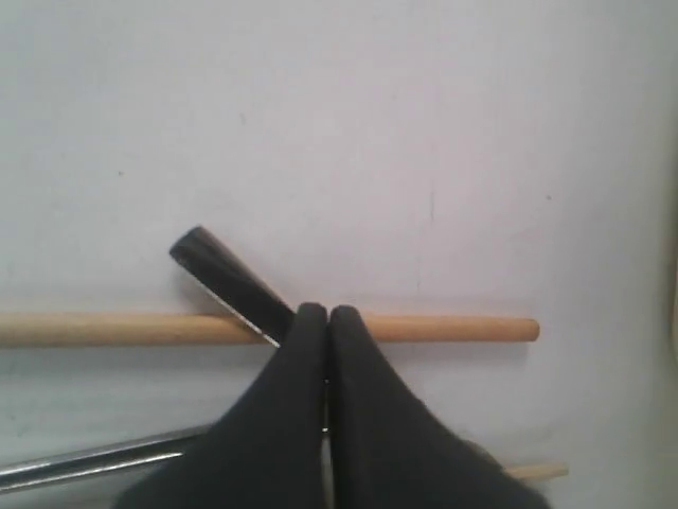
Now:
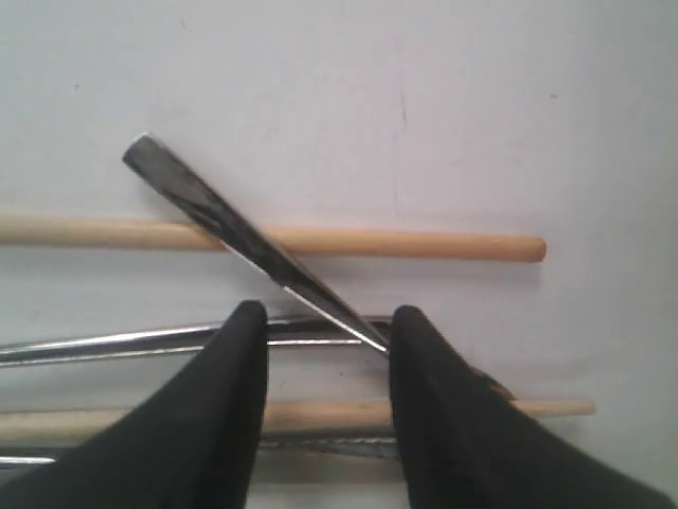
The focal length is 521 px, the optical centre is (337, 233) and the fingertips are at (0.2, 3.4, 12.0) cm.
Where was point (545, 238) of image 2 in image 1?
[538, 320]
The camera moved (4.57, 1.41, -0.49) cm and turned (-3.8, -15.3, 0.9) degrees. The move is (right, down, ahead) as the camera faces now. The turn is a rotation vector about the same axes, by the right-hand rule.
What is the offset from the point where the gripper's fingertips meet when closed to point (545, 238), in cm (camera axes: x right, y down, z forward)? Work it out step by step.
Match in image 1: (538, 320)
Lens distortion: small
With the camera's turn undone = (538, 320) rotated by (3.8, 15.3, -0.9) degrees = (719, 291)
Disparity in x = 719 - 545 = 174 px
Pixels from centre = 719 - 337 = 382 px
Depth = (focal length * move right - pixels from centre * move ahead) / disparity = (521 * 4.57 - 382 * (-0.49)) / 174 = (2380.97 - (-187.18)) / 174 = 2568.15 / 174 = 14.8 cm
Right of the camera = (x - centre x) * depth / focal length = (545 - 337) * 14.8 / 521 = 5.9 cm
Down from the camera = (y - centre y) * depth / focal length = (238 - 233) * 14.8 / 521 = 0.1 cm
Offset = (right, down, depth) - fingertips = (5.9, 0.1, 14.8) - (0.2, 3.4, 12.0) = (5.7, -3.3, 2.8) cm
Is that point where the fingertips would close? no
